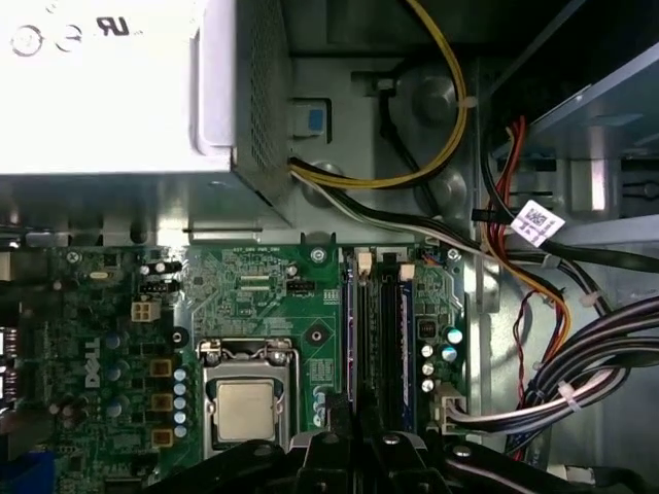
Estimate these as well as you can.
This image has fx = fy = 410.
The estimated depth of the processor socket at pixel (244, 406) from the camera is 8.3in.
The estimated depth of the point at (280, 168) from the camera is 6.4in.
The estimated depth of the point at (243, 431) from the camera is 8.3in.
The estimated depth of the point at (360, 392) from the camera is 6.1in.
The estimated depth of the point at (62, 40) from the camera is 3.1in.
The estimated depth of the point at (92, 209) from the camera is 5.2in.
